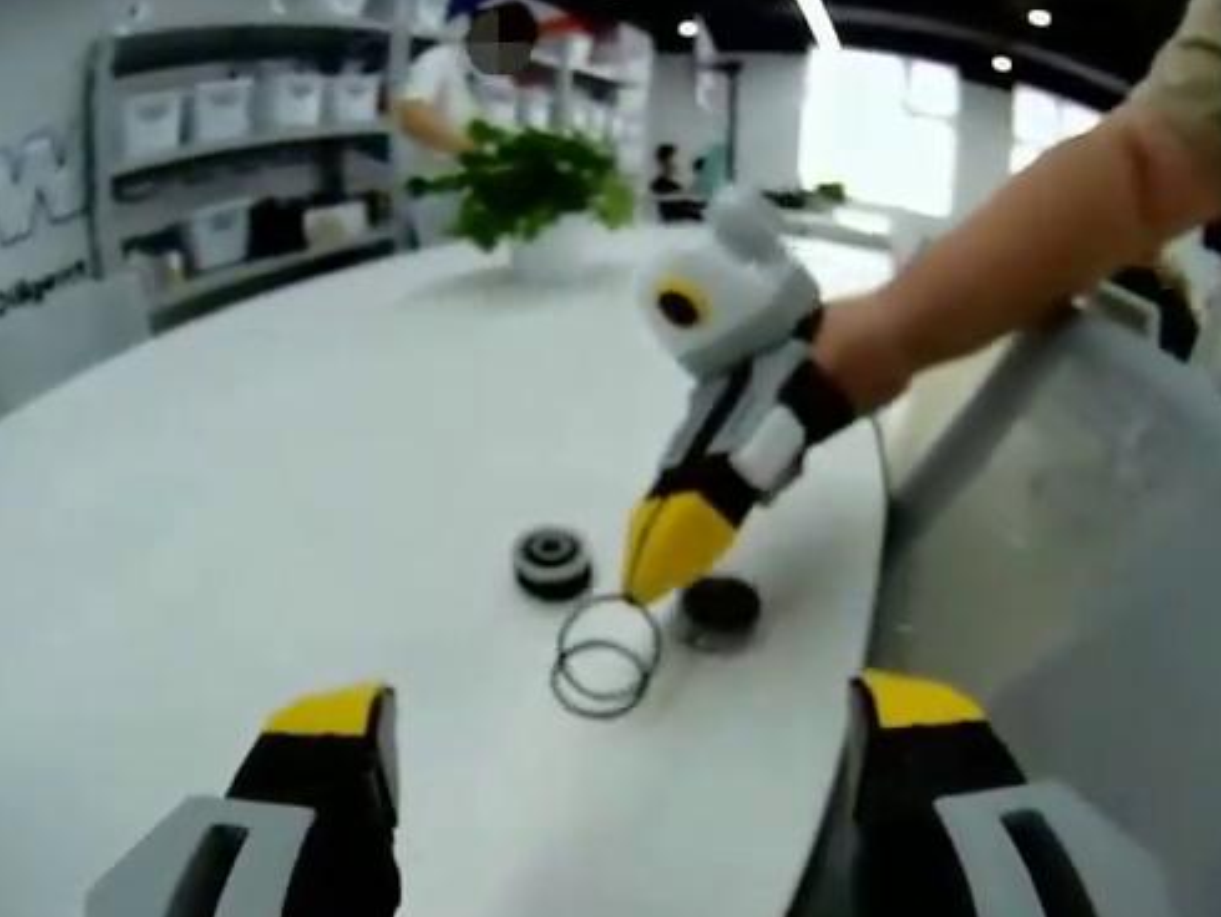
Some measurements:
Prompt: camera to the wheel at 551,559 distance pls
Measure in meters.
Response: 0.270 meters.

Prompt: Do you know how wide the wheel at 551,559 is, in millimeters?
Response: 40 millimeters.

